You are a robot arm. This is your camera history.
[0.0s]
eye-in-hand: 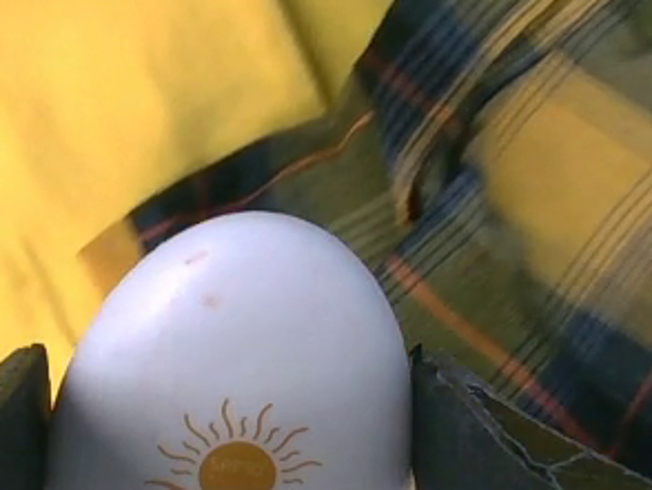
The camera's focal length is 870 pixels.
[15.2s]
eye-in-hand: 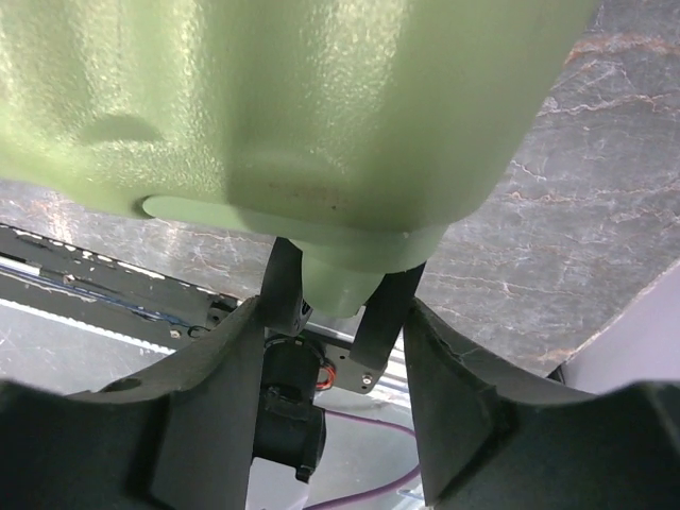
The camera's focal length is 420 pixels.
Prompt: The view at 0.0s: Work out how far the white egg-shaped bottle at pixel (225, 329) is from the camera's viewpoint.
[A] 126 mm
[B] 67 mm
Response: A

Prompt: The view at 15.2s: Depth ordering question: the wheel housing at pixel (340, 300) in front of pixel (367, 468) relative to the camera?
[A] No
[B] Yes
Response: B

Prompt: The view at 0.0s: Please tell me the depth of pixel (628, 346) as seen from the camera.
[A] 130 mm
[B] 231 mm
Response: B

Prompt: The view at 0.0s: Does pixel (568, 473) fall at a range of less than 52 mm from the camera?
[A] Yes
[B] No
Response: B

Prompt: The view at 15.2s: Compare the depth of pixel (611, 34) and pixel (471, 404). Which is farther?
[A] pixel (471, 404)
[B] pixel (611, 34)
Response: B

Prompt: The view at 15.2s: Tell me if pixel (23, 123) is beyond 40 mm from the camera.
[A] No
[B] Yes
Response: B

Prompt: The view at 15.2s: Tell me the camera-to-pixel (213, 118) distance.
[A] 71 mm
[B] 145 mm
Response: A

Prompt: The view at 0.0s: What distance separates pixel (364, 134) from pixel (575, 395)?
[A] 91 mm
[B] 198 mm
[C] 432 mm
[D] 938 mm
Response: A

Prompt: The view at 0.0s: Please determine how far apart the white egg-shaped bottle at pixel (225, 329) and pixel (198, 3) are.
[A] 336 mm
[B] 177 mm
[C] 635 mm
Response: B

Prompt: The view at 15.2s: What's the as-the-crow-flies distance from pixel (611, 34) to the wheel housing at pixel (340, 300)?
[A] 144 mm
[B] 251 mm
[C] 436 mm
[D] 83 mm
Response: B

